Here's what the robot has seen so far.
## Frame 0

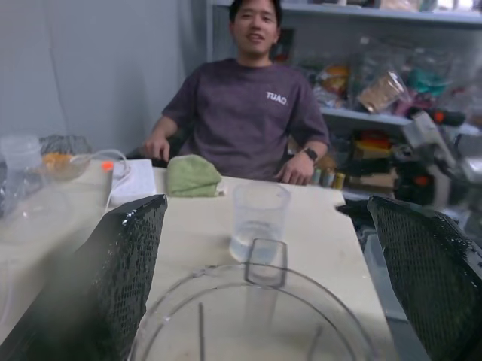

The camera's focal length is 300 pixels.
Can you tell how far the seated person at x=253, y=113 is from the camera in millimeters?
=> 994mm
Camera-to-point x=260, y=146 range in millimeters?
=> 1029mm
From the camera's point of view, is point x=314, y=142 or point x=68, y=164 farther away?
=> point x=314, y=142
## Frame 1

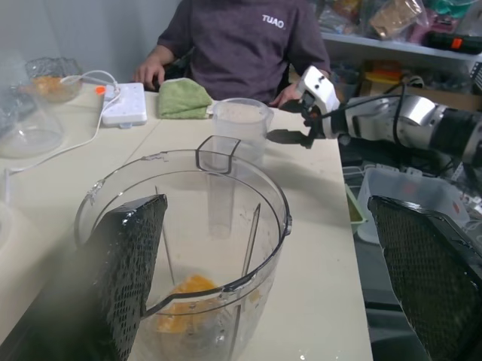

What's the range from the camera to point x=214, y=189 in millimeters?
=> 252mm
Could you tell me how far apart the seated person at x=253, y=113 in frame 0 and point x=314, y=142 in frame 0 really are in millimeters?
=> 237mm
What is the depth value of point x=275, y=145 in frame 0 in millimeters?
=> 1051mm
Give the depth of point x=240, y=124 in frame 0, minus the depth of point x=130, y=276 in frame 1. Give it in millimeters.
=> 941mm
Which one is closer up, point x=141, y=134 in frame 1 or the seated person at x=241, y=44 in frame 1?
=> point x=141, y=134 in frame 1
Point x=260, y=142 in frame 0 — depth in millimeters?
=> 1025mm
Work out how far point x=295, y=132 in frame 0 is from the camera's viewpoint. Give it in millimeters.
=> 1069mm
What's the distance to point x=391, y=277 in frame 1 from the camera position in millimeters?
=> 86mm
